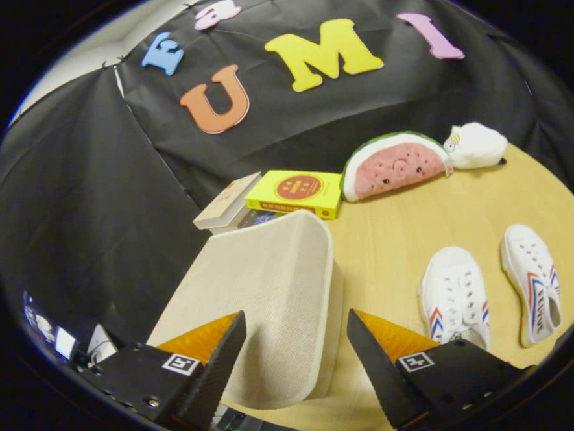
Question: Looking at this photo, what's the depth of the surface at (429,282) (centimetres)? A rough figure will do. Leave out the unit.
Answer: 22

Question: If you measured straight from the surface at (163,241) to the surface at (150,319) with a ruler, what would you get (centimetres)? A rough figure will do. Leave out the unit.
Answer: 45

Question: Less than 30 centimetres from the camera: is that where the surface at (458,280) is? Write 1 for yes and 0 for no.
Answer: 1

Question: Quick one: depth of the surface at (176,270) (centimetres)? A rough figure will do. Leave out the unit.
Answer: 89

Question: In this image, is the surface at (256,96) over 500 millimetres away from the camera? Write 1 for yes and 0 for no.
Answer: 1

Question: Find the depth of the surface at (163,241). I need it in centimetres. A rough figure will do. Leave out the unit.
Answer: 87

